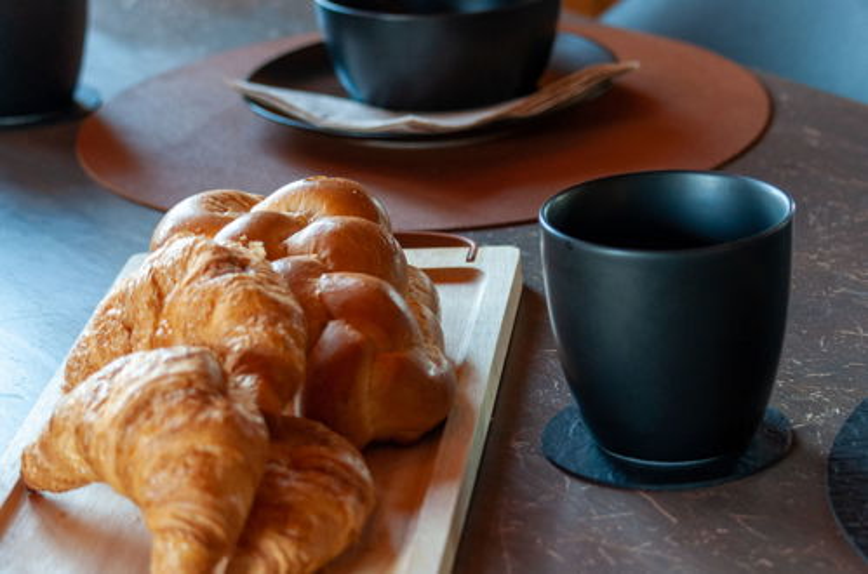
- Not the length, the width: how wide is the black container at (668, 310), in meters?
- Best guess: 0.083 meters.
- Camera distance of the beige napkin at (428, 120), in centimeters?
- Approximately 100.7 centimeters.
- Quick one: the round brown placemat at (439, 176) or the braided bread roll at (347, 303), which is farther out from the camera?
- Looks like the round brown placemat.
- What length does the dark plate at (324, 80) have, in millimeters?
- close to 215 millimeters
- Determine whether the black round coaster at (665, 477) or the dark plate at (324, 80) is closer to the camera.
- The black round coaster.
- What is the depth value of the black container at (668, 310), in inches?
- The black container at (668, 310) sits about 27.0 inches away.
